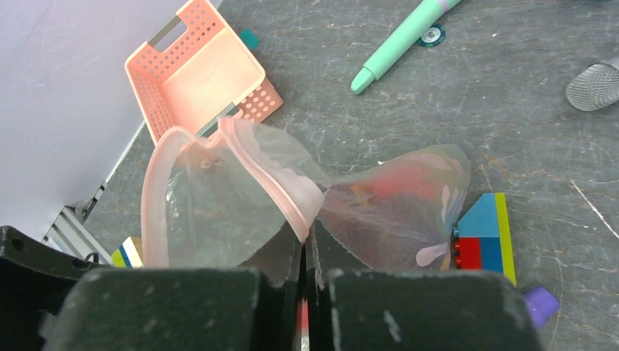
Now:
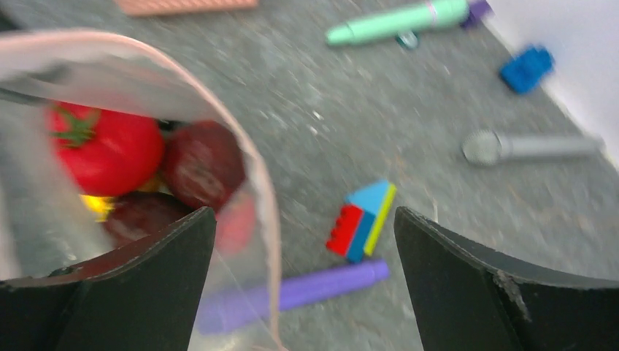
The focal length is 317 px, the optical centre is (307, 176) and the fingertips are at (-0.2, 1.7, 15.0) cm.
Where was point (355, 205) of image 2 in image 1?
[466, 237]
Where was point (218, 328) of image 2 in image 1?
out of view
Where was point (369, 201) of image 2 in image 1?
[480, 225]
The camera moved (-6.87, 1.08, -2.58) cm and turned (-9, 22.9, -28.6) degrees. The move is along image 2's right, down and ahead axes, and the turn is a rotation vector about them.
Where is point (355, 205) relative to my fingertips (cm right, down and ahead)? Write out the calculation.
Match in image 1: (466, 237)
Lens distortion: small
Corrected for the turn = (466, 237) rotated by (9, -22.9, 28.6) degrees = (300, 216)
Disparity in x = 300 - 355 = -55 px
Pixels from centre = 300 - 307 = -7 px
Depth = (focal length × move right - pixels from centre × move ahead) / disparity = (317 × (-6.87) - (-7) × (-2.58)) / (-55) = (-2177.79 - 18.06) / (-55) = -2195.85 / (-55) = 39.9 cm
Right of the camera = (x - centre x) × depth / focal length = (355 - 307) × 39.9 / 317 = 6.0 cm
Down from the camera = (y - centre y) × depth / focal length = (205 - 176) × 39.9 / 317 = 3.7 cm
Offset = (right, down, depth) - fingertips = (6.0, 3.7, 39.9) - (-0.2, 1.7, 15.0) = (6.2, 2.0, 24.9) cm
Is that point where the fingertips would close? no
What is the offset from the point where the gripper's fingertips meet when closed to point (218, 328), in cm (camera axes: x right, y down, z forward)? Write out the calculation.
Match in image 1: out of view, so can't triangulate
Estimated depth ≈ 33.9 cm
Right of the camera ≈ -9.6 cm
Down from the camera ≈ 16.4 cm
Offset = (right, down, depth) - fingertips = (-9.6, 16.4, 33.9) - (-0.2, 1.7, 15.0) = (-9.4, 14.7, 18.9) cm
Is that point where the fingertips would close? no
